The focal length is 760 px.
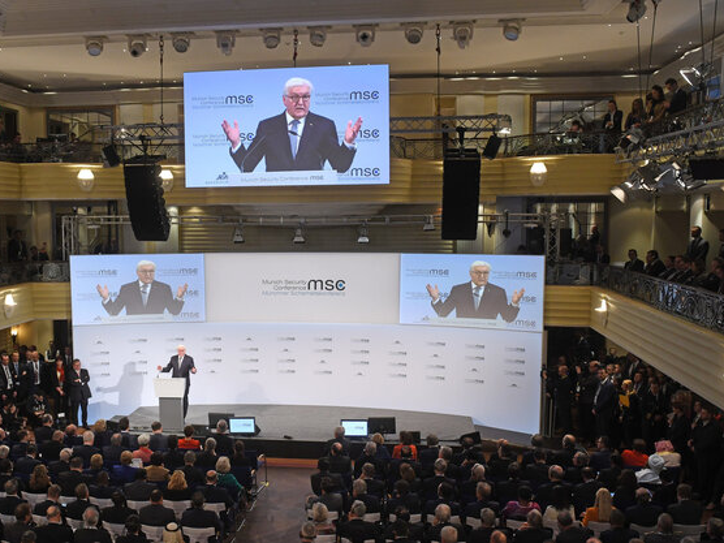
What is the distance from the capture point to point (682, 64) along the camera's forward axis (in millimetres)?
18353

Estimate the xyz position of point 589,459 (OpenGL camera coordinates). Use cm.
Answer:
(330, -275, -1147)

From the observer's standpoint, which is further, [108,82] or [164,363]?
[108,82]

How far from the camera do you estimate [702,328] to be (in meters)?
10.9

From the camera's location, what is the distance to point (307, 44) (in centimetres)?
1738

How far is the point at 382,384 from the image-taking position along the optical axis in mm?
16774

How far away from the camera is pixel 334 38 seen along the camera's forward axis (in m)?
16.6

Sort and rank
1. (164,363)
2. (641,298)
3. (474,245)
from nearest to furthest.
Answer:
1. (641,298)
2. (164,363)
3. (474,245)

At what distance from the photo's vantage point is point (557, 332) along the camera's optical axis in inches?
791

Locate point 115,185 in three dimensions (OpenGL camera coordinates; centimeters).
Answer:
(-599, 209, -1796)

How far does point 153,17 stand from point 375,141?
5.13 metres

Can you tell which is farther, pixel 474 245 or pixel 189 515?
pixel 474 245

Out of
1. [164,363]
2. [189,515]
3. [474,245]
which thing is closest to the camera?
[189,515]

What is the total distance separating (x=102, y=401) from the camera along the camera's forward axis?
16474 millimetres

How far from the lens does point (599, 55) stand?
18.7 meters

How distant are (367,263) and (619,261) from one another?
791 centimetres

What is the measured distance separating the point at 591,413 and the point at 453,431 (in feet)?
8.79

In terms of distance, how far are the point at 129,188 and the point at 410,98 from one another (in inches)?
351

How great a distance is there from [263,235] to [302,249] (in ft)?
4.11

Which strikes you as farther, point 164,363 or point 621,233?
point 621,233

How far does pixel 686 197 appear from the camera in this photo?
17.5 m

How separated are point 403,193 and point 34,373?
28.9 feet

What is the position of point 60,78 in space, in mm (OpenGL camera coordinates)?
(-8290, 5313, -20206)
